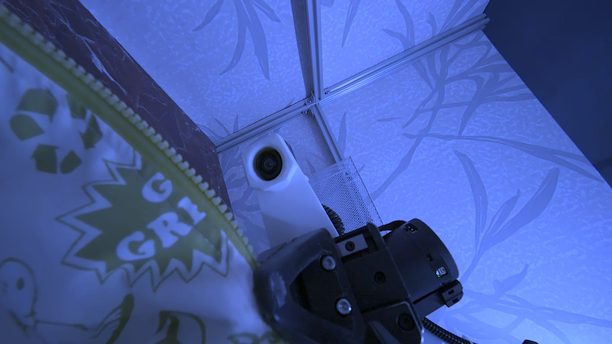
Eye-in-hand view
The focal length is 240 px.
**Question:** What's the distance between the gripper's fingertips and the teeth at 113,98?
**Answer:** approximately 0.095 metres

